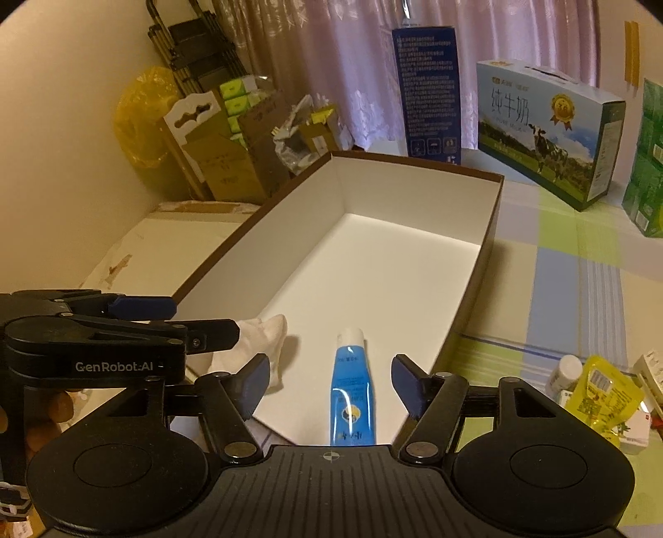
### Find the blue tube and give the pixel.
<350, 385>

